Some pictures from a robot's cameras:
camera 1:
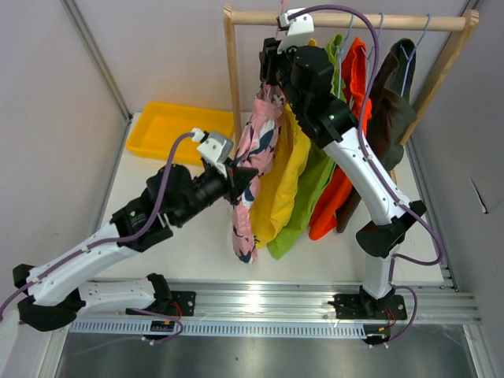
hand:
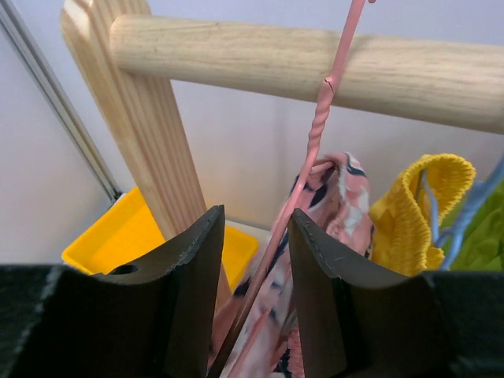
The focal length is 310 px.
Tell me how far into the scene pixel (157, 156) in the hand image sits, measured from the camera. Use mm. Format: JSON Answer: {"result_mm": 202}
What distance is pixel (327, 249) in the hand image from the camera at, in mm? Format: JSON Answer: {"result_mm": 104}
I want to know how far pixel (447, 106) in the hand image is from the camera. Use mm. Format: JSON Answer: {"result_mm": 114}
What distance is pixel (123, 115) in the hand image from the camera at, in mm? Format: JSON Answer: {"result_mm": 170}
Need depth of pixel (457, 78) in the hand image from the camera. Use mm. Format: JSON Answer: {"result_mm": 109}
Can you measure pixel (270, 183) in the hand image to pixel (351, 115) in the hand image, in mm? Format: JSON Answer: {"result_mm": 209}
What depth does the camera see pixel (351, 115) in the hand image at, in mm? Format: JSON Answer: {"result_mm": 424}
